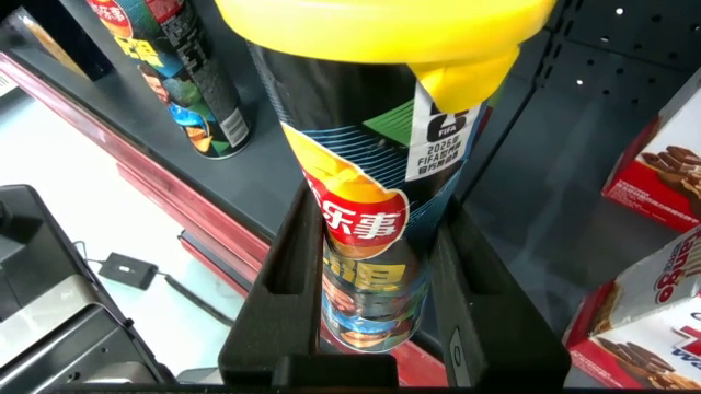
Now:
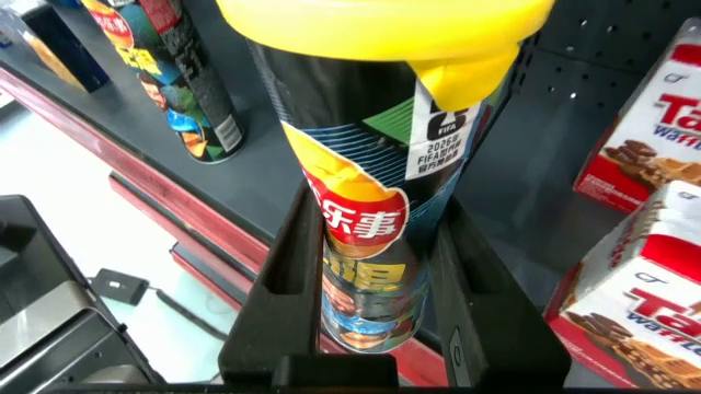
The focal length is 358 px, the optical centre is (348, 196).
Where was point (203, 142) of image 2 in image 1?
[208, 137]
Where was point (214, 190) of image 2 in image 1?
[219, 187]
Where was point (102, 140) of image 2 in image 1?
[105, 131]
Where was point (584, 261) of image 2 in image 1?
[619, 281]
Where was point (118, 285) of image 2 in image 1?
[128, 269]
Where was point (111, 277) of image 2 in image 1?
[121, 261]
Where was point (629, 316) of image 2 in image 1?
[674, 352]
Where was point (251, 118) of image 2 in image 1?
[258, 110]
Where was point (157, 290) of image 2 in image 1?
[166, 275]
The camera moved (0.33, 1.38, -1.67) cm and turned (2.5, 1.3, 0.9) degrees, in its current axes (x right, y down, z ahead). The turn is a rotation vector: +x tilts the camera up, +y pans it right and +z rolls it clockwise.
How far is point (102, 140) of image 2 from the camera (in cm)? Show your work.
In image 1: (105, 131)
Lens distortion: small
With the camera's turn undone = (105, 131) rotated by (-2.5, -1.3, -0.9) degrees = (94, 150)
Parallax in y = 150 - 140 = 10 px
Pixels from centre = 150 - 196 = -46 px
Depth = (focal length · move down - pixels from centre · move ahead) / parallax = (358 · 1.38 - (-46) · (-1.67)) / 10 = (494.04 - 76.82) / 10 = 417.22 / 10 = 41.7 cm
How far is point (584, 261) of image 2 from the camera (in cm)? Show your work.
In image 1: (619, 281)
Lens distortion: small
With the camera's turn undone = (619, 281) rotated by (-2.5, -1.3, -0.9) degrees = (611, 292)
Parallax in y = 292 - 261 = 31 px
Pixels from centre = 292 - 196 = 96 px
Depth = (focal length · move down - pixels from centre · move ahead) / parallax = (358 · 1.38 - 96 · (-1.67)) / 31 = (494.04 - (-160.32)) / 31 = 654.36 / 31 = 21.1 cm
